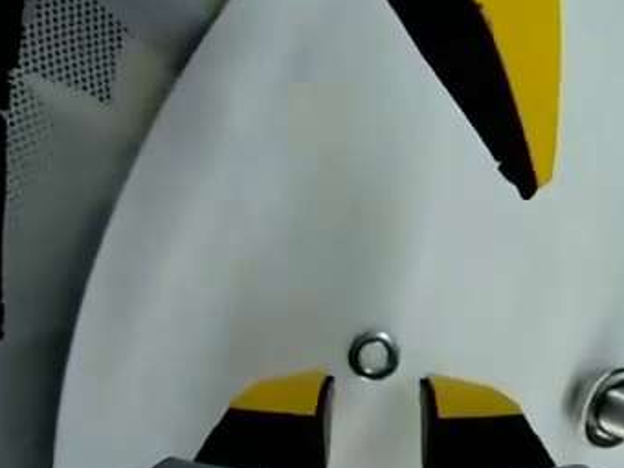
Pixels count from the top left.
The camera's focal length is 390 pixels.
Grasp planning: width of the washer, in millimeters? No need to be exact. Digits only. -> 19
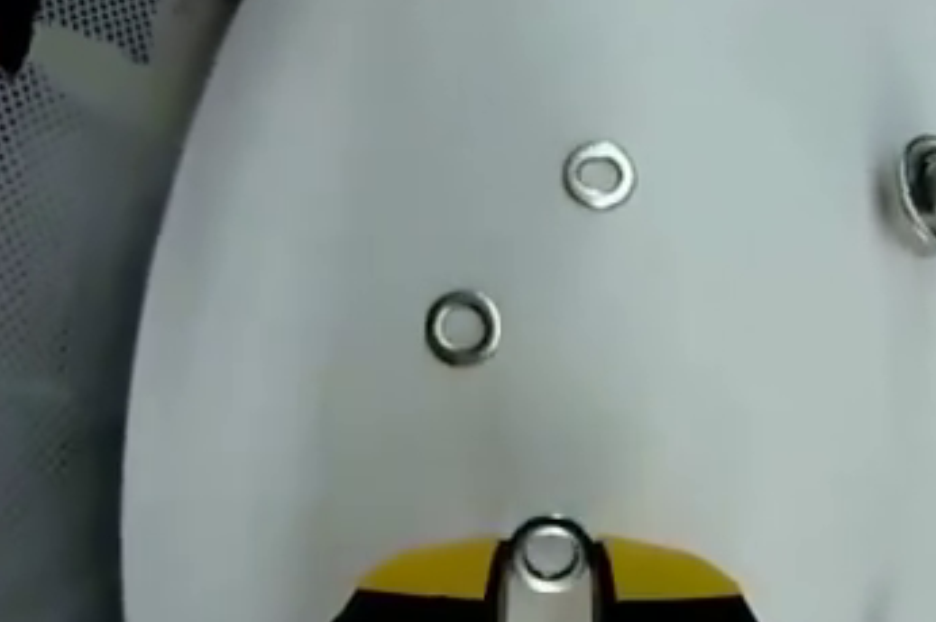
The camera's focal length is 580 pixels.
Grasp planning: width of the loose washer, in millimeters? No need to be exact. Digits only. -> 19
